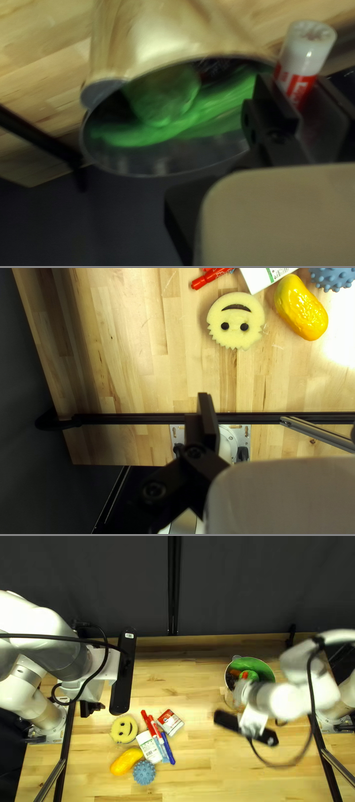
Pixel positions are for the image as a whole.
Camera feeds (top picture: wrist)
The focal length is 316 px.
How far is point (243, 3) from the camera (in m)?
0.389
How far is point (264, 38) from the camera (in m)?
0.448
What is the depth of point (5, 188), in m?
0.692
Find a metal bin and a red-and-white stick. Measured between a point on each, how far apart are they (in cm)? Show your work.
Metal bin: at (153, 17), depth ≈ 22.2 cm
Red-and-white stick: at (311, 45), depth ≈ 12.1 cm
Difference in the image plane ≈ 7.3 cm
Depth difference = 22.2 - 12.1 = 10.1 cm
Distance = sqrt(difference in the image plane^2 + depth difference^2) = sqrt(7.3^2 + 10.1^2) = 12.5 cm
